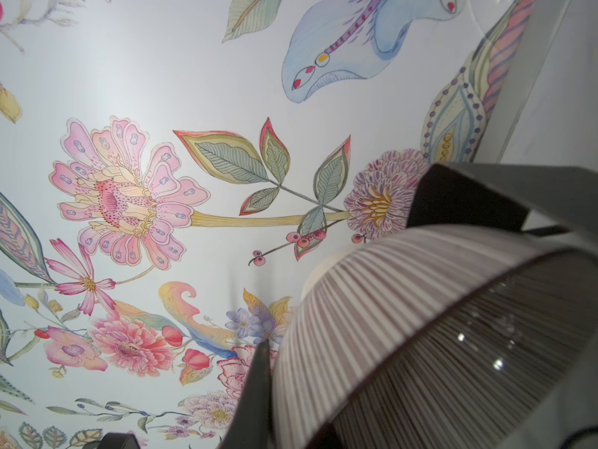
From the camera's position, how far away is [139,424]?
43.8 centimetres

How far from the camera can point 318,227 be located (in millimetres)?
252

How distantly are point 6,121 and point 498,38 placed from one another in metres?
0.38

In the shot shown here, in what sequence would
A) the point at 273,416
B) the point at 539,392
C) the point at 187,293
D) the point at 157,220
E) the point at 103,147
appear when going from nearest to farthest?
the point at 273,416 → the point at 539,392 → the point at 103,147 → the point at 157,220 → the point at 187,293

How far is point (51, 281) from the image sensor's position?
0.28 meters

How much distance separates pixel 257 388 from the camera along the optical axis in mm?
70

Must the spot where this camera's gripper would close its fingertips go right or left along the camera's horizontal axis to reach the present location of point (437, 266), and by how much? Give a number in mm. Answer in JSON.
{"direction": "right", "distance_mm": 43}

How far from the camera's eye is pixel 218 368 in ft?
1.20

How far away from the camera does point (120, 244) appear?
9.99 inches

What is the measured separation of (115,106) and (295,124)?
147 millimetres

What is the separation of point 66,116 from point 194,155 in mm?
106

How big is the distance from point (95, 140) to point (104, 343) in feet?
0.90

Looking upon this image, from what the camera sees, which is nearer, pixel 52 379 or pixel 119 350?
pixel 119 350

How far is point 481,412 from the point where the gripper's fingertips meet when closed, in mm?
95

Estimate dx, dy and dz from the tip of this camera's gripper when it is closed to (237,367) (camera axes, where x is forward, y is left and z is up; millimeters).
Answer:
(268, 81, -146)

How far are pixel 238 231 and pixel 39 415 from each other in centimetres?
52.9

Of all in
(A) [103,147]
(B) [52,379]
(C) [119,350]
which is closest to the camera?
(A) [103,147]

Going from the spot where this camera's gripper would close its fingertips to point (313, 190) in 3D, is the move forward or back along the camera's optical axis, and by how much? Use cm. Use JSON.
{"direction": "forward", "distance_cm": 13.7}

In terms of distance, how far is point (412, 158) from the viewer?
0.712ft

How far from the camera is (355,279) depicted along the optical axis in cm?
7.5

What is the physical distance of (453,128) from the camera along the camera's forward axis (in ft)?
0.67

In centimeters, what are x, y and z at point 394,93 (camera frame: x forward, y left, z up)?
(19.5, -7.2, 9.4)

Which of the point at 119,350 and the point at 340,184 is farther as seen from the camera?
the point at 119,350

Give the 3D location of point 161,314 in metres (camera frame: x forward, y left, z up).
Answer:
(0.308, 0.175, -0.106)

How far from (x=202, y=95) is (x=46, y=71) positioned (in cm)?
11.9

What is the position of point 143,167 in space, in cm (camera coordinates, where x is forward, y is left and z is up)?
(21.4, 14.1, 4.9)
